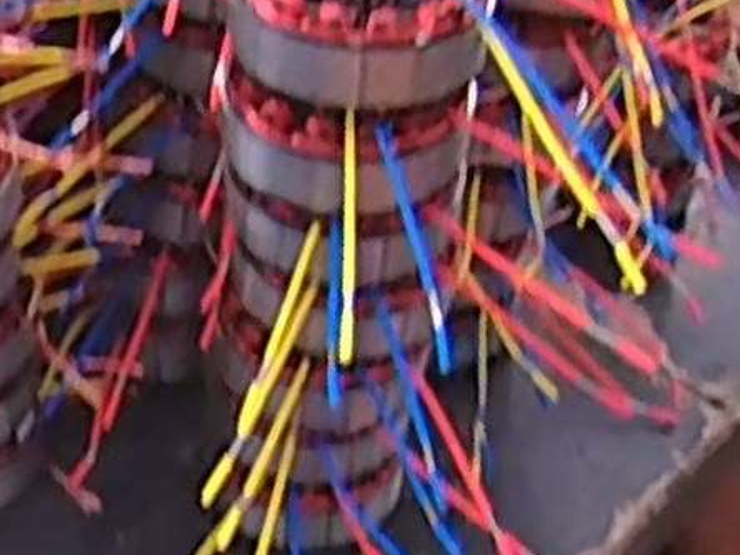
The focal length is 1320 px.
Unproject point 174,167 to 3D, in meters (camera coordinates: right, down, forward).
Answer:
(-0.085, -0.048, 0.566)

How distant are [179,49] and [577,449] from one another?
0.27 metres

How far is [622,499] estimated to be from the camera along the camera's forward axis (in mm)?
613

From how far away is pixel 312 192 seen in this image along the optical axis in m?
0.43

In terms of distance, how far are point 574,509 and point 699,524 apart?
307 millimetres

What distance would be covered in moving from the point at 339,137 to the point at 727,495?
0.54 m

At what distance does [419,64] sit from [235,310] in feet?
0.49

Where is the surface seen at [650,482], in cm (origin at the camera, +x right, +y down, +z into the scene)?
(12.7, 9.1, 61.7)

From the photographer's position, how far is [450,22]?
1.358ft

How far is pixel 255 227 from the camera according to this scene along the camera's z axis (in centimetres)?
47.2

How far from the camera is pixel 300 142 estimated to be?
1.404 feet

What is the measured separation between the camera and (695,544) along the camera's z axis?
898 mm

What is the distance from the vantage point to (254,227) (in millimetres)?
472

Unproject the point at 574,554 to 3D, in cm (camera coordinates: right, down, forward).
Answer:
(8.8, 11.9, 59.6)

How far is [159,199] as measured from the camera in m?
0.58

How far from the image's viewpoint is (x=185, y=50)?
1.732 ft
